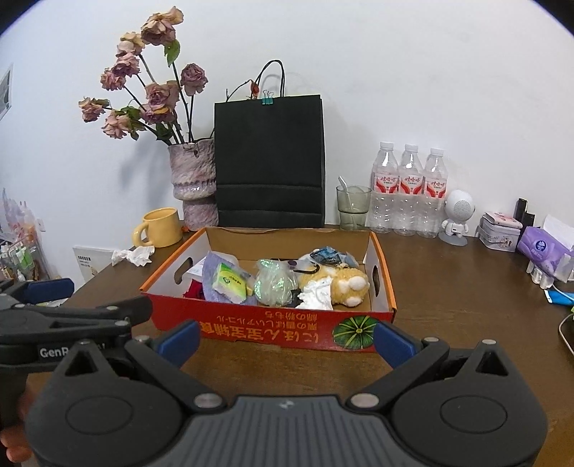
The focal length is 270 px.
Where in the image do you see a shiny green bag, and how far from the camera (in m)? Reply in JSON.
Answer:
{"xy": [274, 284], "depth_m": 0.382}

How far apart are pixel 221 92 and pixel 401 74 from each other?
0.473m

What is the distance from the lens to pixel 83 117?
1.561 ft

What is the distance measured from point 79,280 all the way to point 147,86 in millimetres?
1275

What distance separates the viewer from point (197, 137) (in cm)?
68.6

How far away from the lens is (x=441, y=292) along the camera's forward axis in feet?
1.371

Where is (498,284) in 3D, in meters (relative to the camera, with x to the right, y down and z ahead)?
(0.434, 0.053, 0.422)

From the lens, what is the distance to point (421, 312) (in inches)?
14.92

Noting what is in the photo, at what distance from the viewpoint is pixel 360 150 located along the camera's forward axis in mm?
616

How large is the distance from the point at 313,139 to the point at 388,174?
20.0 centimetres

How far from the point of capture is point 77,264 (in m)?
1.123

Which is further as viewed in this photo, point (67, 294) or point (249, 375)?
point (249, 375)

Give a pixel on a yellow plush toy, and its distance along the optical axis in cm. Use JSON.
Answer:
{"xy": [344, 281], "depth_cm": 37.8}

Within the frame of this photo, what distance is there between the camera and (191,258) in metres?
0.465

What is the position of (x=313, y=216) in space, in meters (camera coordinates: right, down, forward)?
(0.057, -0.097, 0.601)

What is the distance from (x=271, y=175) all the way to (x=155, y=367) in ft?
1.842

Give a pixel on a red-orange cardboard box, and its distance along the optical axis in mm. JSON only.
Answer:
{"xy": [272, 321], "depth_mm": 308}

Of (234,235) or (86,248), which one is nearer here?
(234,235)

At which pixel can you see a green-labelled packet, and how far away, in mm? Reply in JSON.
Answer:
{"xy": [229, 281], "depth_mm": 370}

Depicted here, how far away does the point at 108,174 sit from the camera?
0.819 metres

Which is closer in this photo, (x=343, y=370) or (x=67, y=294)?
(x=67, y=294)
